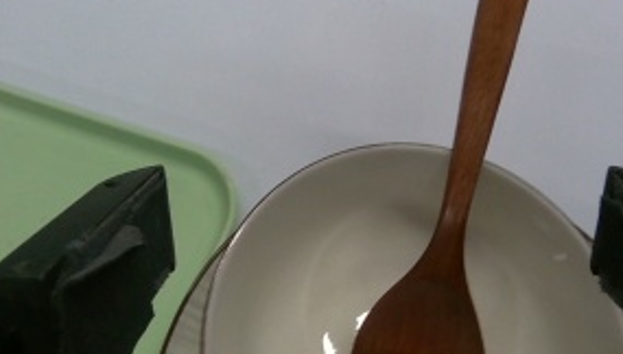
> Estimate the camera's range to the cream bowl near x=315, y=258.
Close to 7.0 inches.
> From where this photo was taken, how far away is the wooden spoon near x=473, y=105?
Depth: 5.8 inches.
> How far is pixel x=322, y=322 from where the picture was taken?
Depth: 7.1 inches.
